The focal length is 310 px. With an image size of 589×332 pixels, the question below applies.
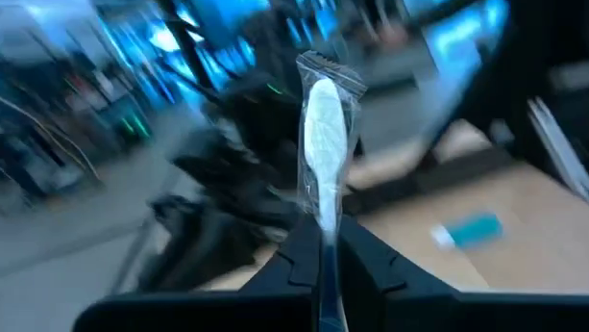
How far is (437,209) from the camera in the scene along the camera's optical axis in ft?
1.55

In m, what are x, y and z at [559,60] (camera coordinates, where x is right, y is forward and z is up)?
(0.371, 0.429, 0.148)

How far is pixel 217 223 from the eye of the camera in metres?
0.26

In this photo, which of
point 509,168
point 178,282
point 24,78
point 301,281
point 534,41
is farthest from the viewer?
point 24,78

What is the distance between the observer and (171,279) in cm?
24.7

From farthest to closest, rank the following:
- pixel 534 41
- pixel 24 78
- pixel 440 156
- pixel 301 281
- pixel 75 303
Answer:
1. pixel 24 78
2. pixel 75 303
3. pixel 440 156
4. pixel 534 41
5. pixel 301 281

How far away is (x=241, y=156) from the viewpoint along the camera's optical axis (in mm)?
278

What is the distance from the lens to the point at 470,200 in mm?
464

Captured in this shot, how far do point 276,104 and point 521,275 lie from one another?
34.1cm

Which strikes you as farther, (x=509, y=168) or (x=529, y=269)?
(x=509, y=168)

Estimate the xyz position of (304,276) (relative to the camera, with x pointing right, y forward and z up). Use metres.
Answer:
(0.002, 0.064, -0.023)

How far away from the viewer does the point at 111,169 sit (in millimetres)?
3628

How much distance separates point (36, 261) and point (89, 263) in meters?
0.70

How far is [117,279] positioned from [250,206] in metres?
2.15

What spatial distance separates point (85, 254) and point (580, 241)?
283.7 cm

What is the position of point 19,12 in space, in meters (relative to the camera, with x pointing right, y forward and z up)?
(-2.765, 3.176, 1.547)

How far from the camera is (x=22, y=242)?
9.442ft

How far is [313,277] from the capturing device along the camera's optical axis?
63mm

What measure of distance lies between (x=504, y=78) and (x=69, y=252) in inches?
118.63

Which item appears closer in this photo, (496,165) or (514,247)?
(514,247)

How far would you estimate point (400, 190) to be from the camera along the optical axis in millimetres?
527

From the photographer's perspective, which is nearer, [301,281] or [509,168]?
[301,281]

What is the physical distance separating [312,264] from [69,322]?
7.704ft
